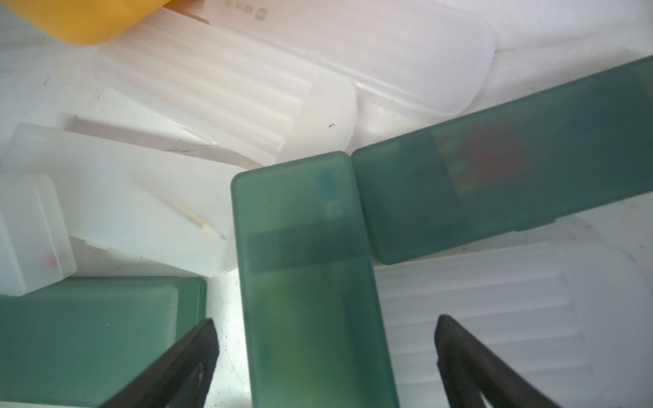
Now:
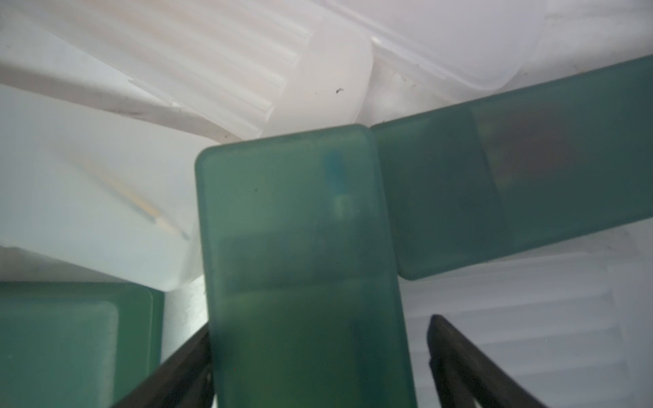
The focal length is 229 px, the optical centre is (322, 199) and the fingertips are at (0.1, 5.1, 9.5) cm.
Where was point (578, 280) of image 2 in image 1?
[537, 265]
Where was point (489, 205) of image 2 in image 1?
[449, 205]
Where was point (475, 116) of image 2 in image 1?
[436, 137]
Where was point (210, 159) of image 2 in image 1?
[240, 181]
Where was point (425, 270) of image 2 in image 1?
[401, 256]
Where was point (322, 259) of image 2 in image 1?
[314, 246]
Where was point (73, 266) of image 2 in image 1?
[144, 263]
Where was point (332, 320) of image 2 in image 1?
[322, 288]
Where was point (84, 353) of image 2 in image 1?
[155, 321]
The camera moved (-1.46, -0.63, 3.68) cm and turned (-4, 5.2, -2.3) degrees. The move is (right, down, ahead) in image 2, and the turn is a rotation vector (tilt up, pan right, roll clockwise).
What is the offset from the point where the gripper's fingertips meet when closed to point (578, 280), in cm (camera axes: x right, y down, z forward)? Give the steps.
In image 1: (537, 265)
Lens distortion: small
With the camera's turn undone = (537, 265) rotated by (4, -5.2, 2.3) degrees = (495, 251)
Shift in x = 495 - 578 = -83 px
Pixels from centre = 495 - 322 = 173 px
Depth = (focal length · move right - pixels from centre · move ahead) / shift = (229 · (-1.46) - 173 · 3.68) / (-83) = (-334.34 - 636.64) / (-83) = -970.98 / (-83) = 11.7 cm
Right of the camera ≈ 13.1 cm
Down from the camera ≈ 3.9 cm
From the fingertips = (right, down, depth) - fingertips = (13.1, 3.9, 11.7) - (0.1, 5.1, 9.5) = (13.0, -1.2, 2.2) cm
Would closing now pinch that exact spot? no
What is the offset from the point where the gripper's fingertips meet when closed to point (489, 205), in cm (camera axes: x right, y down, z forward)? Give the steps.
In image 1: (449, 205)
Lens distortion: small
With the camera's turn undone = (449, 205) rotated by (4, -5.2, 2.3) degrees = (423, 194)
Shift in x = 423 - 489 = -66 px
Pixels from centre = 423 - 322 = 101 px
Depth = (focal length · move right - pixels from centre · move ahead) / shift = (229 · (-1.46) - 101 · 3.68) / (-66) = (-334.34 - 371.68) / (-66) = -706.02 / (-66) = 10.7 cm
Right of the camera = (x - centre x) · depth / focal length = (489 - 322) · 10.7 / 229 = 7.8 cm
Down from the camera = (y - centre y) · depth / focal length = (205 - 199) · 10.7 / 229 = 0.3 cm
From the fingertips = (right, down, depth) - fingertips = (7.8, 0.3, 10.7) - (0.1, 5.1, 9.5) = (7.7, -4.8, 1.2) cm
Would closing now pinch that exact spot? no
